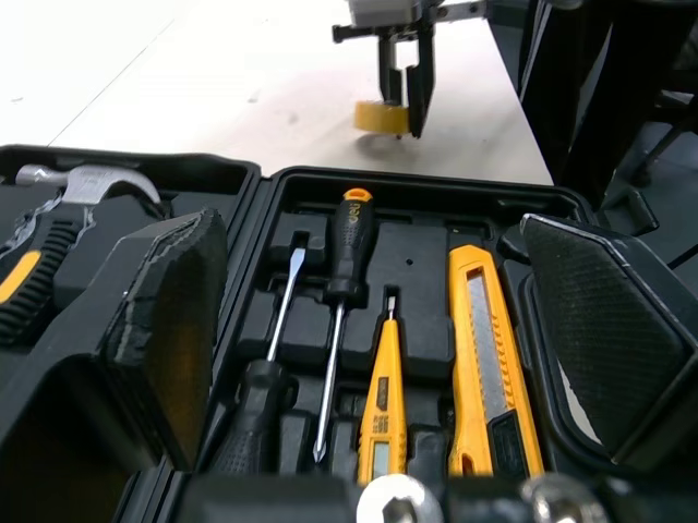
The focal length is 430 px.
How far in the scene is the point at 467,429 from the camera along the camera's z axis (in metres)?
0.167

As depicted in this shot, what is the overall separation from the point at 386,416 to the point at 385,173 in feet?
0.491

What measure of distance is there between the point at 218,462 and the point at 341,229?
133 millimetres

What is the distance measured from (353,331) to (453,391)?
0.172 ft

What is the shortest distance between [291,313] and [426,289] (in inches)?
2.73

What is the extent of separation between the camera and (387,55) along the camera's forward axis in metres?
0.321

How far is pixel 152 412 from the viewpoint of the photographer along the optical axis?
61 mm

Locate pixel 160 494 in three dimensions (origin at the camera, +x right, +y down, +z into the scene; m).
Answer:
(-0.064, 0.080, 0.145)

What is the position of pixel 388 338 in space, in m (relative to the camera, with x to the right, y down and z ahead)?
(0.019, 0.037, 0.200)

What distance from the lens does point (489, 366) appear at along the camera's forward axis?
194mm

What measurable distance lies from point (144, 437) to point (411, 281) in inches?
6.79

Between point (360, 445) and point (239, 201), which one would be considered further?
point (239, 201)

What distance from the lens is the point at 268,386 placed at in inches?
7.01

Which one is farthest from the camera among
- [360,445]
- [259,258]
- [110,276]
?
[259,258]

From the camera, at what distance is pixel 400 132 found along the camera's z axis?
0.334m

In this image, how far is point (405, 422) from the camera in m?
0.173

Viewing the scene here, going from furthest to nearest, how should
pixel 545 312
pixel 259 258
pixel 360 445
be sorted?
pixel 259 258
pixel 360 445
pixel 545 312

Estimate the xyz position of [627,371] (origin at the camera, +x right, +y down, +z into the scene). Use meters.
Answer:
(0.043, 0.017, 0.065)

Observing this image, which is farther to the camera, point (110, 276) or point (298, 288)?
point (298, 288)

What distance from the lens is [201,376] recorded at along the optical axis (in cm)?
7.7

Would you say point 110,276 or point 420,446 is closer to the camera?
point 110,276

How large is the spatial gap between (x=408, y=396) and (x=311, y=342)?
0.164 feet

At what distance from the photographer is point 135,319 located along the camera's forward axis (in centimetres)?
5.9
